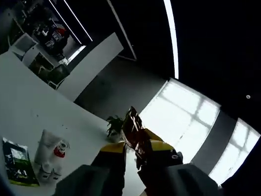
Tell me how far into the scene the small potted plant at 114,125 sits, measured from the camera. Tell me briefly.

108.2 centimeters from the camera.

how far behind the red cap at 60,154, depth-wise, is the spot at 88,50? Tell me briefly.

242.0 centimeters farther.

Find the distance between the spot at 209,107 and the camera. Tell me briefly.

Depth: 211.9 centimeters.

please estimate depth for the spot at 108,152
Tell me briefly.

About 8.8 centimeters.

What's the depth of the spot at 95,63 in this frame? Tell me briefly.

283.4 centimeters or so.

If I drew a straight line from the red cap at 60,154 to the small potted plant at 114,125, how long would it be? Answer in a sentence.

I'd say 86.1 centimeters.

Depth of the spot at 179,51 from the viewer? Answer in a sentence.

It's roughly 177.0 centimeters from the lens.

